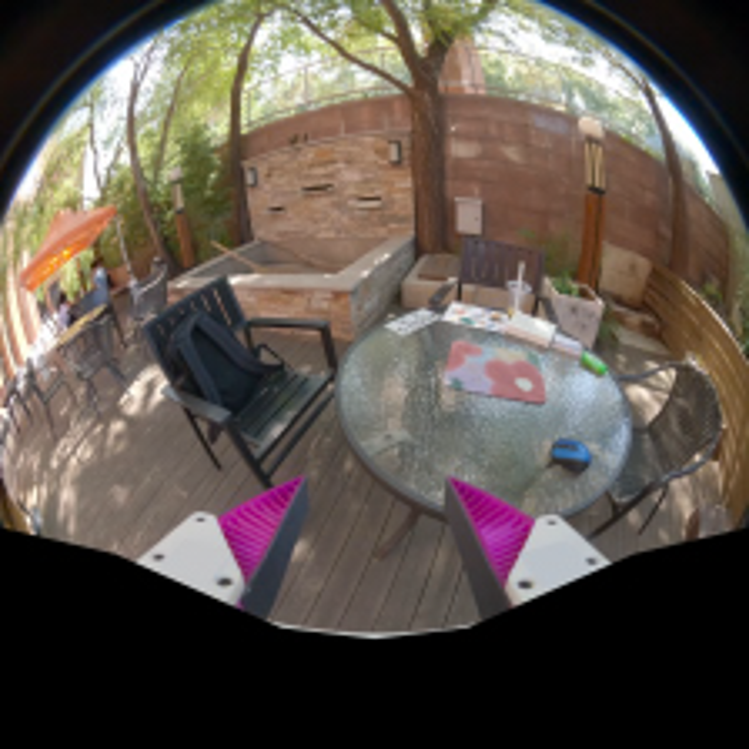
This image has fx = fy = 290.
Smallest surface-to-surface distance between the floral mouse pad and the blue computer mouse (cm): 14.0
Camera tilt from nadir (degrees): 52
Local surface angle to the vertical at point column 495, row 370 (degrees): 89
